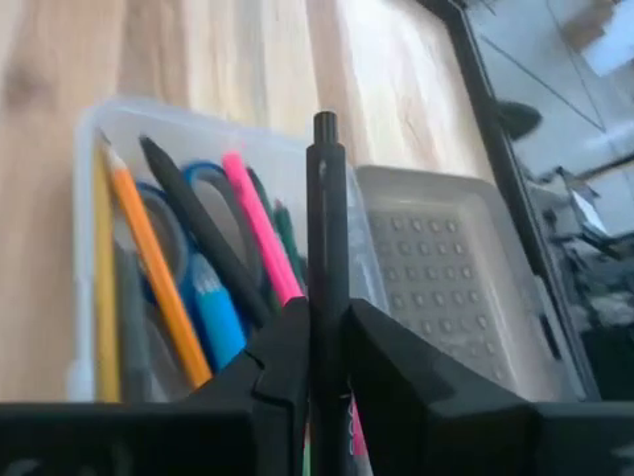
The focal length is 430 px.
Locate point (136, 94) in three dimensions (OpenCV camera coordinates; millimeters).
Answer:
(-87, -69, 202)

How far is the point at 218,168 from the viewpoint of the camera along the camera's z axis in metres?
0.19

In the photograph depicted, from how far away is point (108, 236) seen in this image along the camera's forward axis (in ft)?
0.47

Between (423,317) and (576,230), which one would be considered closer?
(423,317)

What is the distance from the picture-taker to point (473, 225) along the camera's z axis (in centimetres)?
32.6

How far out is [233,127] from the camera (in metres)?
0.19

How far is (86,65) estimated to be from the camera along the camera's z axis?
0.626 feet

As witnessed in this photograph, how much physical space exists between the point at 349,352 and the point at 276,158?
0.14m

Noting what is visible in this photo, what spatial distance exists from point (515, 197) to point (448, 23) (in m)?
0.24

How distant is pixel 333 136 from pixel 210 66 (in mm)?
164

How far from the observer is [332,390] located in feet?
0.31

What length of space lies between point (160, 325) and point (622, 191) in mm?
3822

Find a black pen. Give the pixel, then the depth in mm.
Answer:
(326, 226), 102 mm

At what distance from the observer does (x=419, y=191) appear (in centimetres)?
28.9

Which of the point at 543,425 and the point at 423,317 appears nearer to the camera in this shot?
the point at 543,425

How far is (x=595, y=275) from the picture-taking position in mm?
2676

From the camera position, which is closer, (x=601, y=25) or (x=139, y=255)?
(x=139, y=255)

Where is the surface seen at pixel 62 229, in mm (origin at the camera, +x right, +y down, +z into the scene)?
(-98, -3, 158)
